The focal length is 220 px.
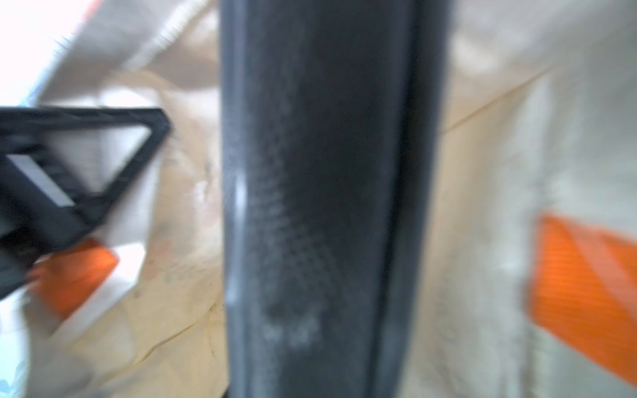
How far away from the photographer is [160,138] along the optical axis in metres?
0.169

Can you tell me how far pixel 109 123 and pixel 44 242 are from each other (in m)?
0.072

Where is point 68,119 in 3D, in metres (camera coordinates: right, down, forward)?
(-0.131, -0.041, 0.124)

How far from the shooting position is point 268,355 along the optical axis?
48 millimetres

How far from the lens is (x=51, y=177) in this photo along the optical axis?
0.118m

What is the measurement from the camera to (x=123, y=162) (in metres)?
0.155

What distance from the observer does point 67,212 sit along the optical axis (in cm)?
12.5

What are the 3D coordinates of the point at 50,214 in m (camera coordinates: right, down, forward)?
(-0.136, 0.008, 0.119)

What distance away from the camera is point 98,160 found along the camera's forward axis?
143 mm

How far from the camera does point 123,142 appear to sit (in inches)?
6.03

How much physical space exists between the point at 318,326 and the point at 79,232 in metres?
0.156

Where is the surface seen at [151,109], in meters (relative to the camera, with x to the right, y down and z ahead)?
(-0.111, -0.060, 0.162)

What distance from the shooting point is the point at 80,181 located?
0.135 m

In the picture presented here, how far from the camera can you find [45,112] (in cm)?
11.6
